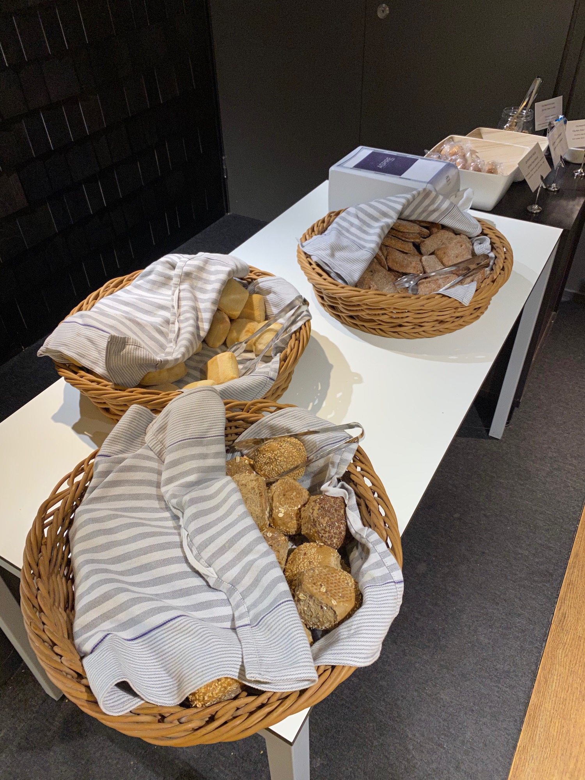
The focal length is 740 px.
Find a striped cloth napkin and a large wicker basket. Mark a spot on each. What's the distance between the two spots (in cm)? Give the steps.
Striped cloth napkin: at (201, 565), depth: about 89.0 cm
Large wicker basket: at (61, 609), depth: about 86.8 cm
Difference across the image: about 16.7 cm
Depth difference = 89.0 - 86.8 = 2.2 cm
Straight-line distance = sqrt(difference across the image^2 + depth difference^2) = sqrt(16.7^2 + 2.2^2) = 16.8 cm
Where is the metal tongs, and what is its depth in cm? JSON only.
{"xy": [313, 458], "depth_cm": 100.9}
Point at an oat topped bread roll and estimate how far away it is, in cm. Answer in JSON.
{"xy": [325, 596], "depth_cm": 85.1}
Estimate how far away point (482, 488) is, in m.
1.983
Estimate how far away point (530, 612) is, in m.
1.675
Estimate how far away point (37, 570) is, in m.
0.876
